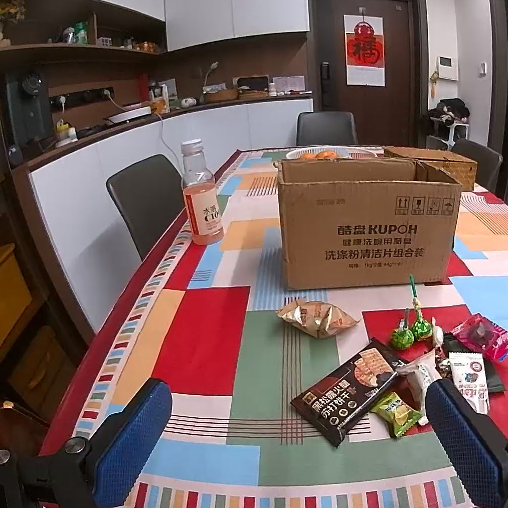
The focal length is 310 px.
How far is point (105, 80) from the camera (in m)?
1.323
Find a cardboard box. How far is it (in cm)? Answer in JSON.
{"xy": [358, 222], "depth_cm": 35.8}
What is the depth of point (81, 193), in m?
0.876
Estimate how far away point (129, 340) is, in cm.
35.3
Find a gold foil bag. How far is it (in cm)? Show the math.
Position in the image: (322, 320)
Endpoints: (308, 333), (325, 302)
Size in the image = sqrt((325 - 308)^2 + (333 - 302)^2) = 35 px
Physical size ≈ 3.9 cm
Depth = focal length * physical size / size in the image = 310 * 3.9 / 35 = 34.5 cm
